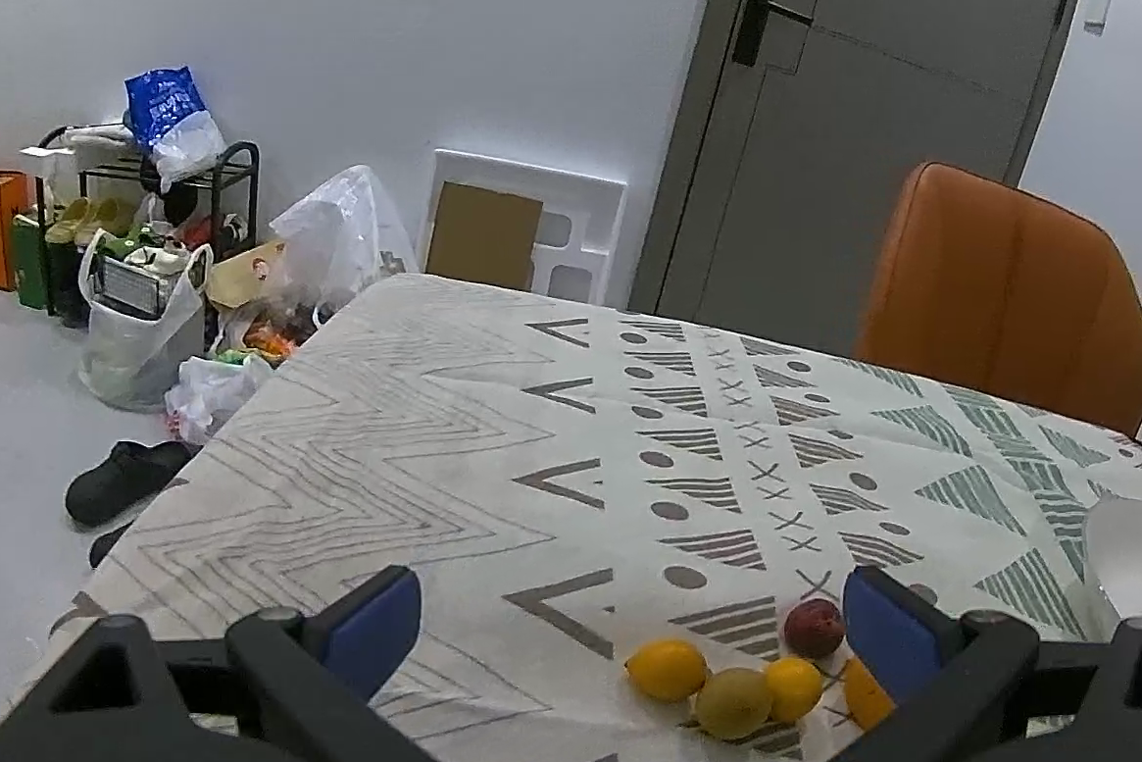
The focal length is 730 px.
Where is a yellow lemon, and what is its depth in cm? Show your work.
Location: (667, 670)
Edges: (639, 690), (697, 649)
Size in pixels = √((697 − 639)² + (690 − 649)²) = 71 px
True size ≈ 2.6 cm
Depth = focal length × true size / size in pixels = 730 × 2.6 / 71 = 26.7 cm
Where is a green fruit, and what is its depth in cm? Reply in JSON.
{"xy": [737, 700], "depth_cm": 23.7}
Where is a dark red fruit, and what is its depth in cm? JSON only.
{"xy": [814, 630], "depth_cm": 28.1}
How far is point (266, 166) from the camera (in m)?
1.599
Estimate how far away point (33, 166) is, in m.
1.319
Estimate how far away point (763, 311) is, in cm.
182.6
